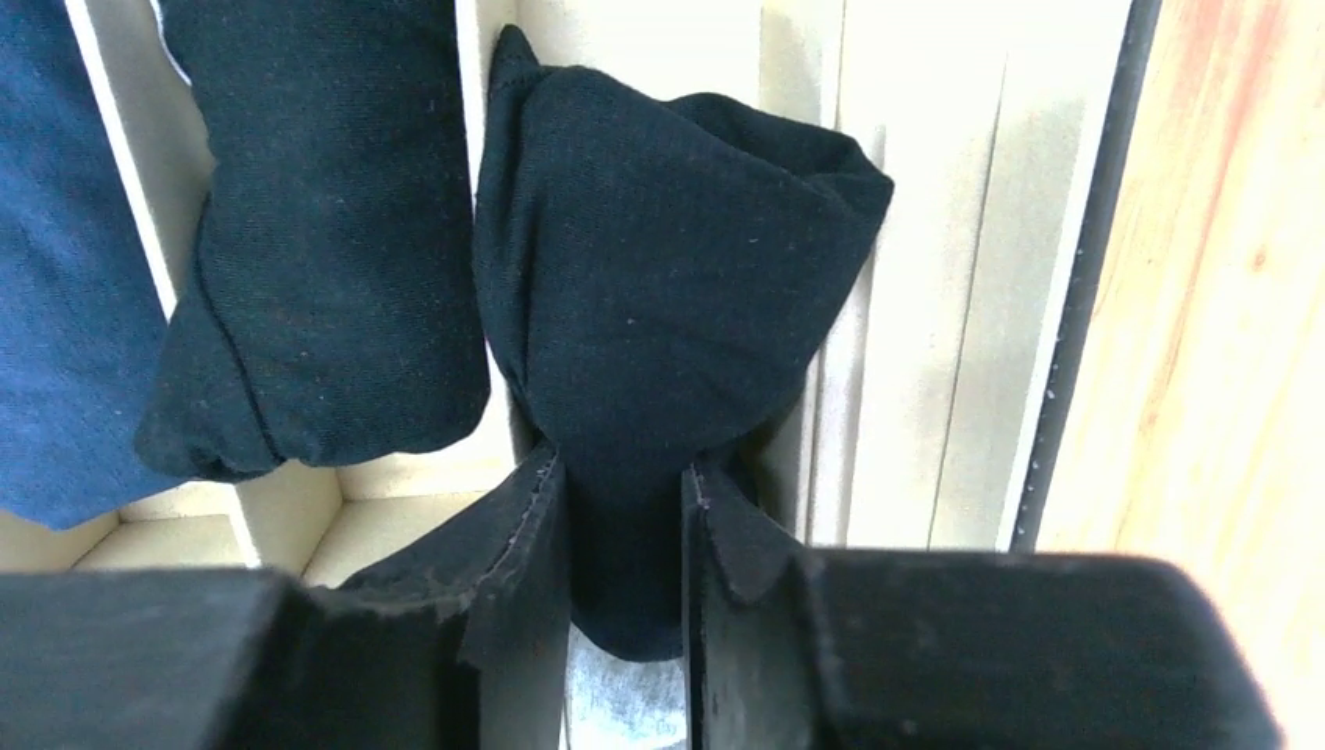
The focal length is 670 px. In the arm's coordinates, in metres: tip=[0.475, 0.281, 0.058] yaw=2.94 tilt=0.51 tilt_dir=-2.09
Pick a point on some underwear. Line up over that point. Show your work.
Underwear: at (672, 299)
Where the gripper would land: (629, 452)
Error right in the picture ≈ 0.005 m
Error up in the picture ≈ 0.043 m
Picture right, in the arm's axes = (cos(yaw), sin(yaw)) = (cos(2.94), sin(2.94)) = (-0.980, 0.200)
Picture up, in the arm's axes = (-sin(yaw), cos(yaw)) = (-0.200, -0.980)
Move = error right * picture right + error up * picture up = 0.005 * (-0.980, 0.200) + 0.043 * (-0.200, -0.980) = (-0.013, -0.041) m
Goal = tip + move = (0.475, 0.281) + (-0.013, -0.041) = (0.462, 0.240) m
Distance to move = sqrt((-0.013)^2 + (-0.041)^2) = 0.043 m
Lined up before moving (within 0.02 m)? 0.043 >= 0.02, so no
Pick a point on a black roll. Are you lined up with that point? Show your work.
Black roll: at (321, 236)
Where the gripper would land: (629, 452)
Error right in the picture ≈ -0.050 m
Error up in the picture ≈ 0.054 m
Picture right, in the arm's axes = (cos(yaw), sin(yaw)) = (cos(2.94), sin(2.94)) = (-0.980, 0.200)
Picture up, in the arm's axes = (-sin(yaw), cos(yaw)) = (-0.200, -0.980)
Move = error right * picture right + error up * picture up = -0.050 * (-0.980, 0.200) + 0.054 * (-0.200, -0.980) = (0.038, -0.063) m
Goal = tip + move = (0.475, 0.281) + (0.038, -0.063) = (0.513, 0.218) m
Distance to move = sqrt(0.038^2 + (-0.063)^2) = 0.074 m
Lined up (within 0.02 m)? 0.074 >= 0.02, so no
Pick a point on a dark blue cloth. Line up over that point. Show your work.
Dark blue cloth: at (63, 267)
Where the gripper would land: (629, 452)
Error right in the picture ≈ -0.102 m
Error up in the picture ≈ 0.046 m
Picture right, in the arm's axes = (cos(yaw), sin(yaw)) = (cos(2.94), sin(2.94)) = (-0.980, 0.200)
Picture up, in the arm's axes = (-sin(yaw), cos(yaw)) = (-0.200, -0.980)
Move = error right * picture right + error up * picture up = -0.102 * (-0.980, 0.200) + 0.046 * (-0.200, -0.980) = (0.091, -0.065) m
Goal = tip + move = (0.475, 0.281) + (0.091, -0.065) = (0.566, 0.216) m
Distance to move = sqrt(0.091^2 + (-0.065)^2) = 0.112 m
Lined up before moving (within 0.02 m)? 0.112 >= 0.02, so no
